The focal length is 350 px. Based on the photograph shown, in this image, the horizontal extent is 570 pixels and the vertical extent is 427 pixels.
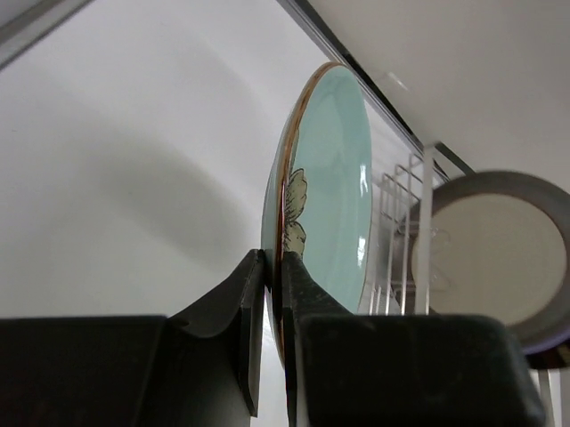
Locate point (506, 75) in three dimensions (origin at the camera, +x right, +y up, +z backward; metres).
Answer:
(0.312, 0.205, -0.492)

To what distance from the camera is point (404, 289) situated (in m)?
0.44

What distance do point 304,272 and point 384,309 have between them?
1.277 ft

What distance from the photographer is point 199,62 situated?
0.38 meters

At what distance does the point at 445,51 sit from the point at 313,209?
42.8 cm

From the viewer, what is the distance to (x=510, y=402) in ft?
0.10

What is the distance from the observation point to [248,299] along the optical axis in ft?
0.30

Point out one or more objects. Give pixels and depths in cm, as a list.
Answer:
- plate (329,187): 22.2 cm

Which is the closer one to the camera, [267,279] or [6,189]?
[267,279]

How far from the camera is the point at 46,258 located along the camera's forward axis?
0.25 m

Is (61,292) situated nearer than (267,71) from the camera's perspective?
Yes

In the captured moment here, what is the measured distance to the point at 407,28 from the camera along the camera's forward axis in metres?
0.49

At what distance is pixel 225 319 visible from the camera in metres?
0.08

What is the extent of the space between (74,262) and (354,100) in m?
0.24

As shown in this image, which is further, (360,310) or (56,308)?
(360,310)

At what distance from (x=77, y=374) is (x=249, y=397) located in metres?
0.05

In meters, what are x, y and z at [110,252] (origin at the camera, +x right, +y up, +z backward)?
(-0.143, -0.027, -0.280)

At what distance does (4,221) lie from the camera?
0.796 ft
